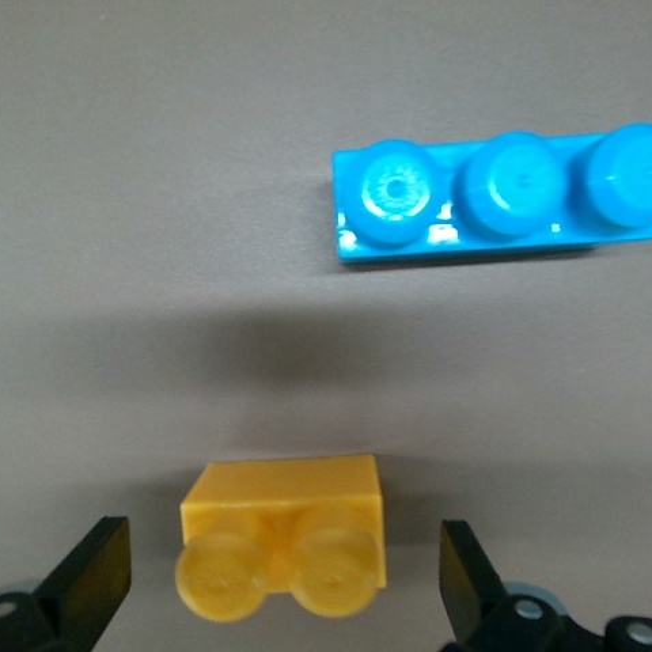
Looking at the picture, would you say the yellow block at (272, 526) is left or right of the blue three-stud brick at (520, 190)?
left
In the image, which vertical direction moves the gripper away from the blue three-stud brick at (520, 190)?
down
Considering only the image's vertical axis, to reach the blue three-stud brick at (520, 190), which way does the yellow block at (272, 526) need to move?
up
